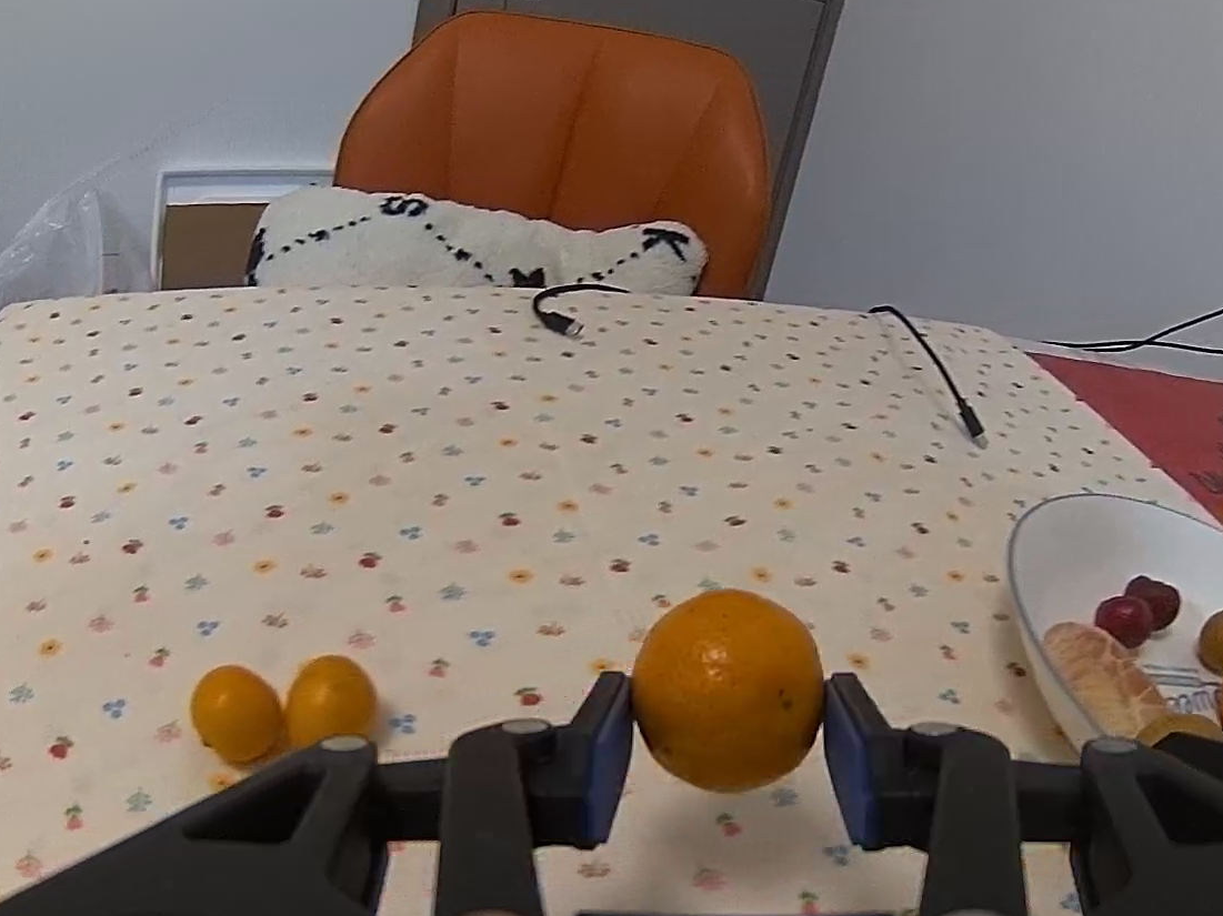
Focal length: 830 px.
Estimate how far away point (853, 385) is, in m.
0.485
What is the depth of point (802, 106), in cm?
173.7
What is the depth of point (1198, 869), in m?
0.061
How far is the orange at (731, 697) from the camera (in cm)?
14.9
